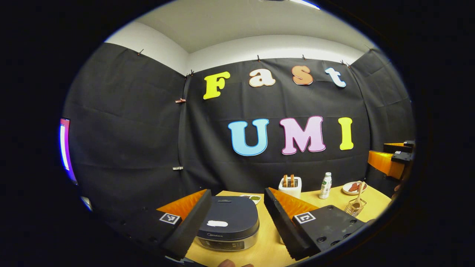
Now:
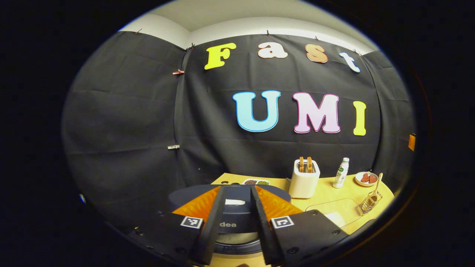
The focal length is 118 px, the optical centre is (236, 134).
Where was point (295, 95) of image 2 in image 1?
[282, 121]
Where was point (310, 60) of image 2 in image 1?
[296, 84]
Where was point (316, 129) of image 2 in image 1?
[302, 150]
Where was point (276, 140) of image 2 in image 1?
[266, 162]
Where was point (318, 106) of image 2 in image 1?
[303, 129]
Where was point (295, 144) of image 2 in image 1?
[284, 164]
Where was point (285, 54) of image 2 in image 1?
[273, 81]
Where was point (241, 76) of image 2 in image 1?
[235, 106]
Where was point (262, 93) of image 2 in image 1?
[253, 122]
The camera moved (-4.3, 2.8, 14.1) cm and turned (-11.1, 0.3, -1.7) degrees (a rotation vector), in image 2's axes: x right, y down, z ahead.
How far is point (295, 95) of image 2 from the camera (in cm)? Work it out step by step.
Same point in image 1: (282, 121)
Lens distortion: too large to triangulate
Depth by eye ≈ 68.6 cm
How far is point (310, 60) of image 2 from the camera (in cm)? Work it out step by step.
Same point in image 1: (296, 84)
Lens distortion: too large to triangulate
Depth by eye ≈ 60.9 cm
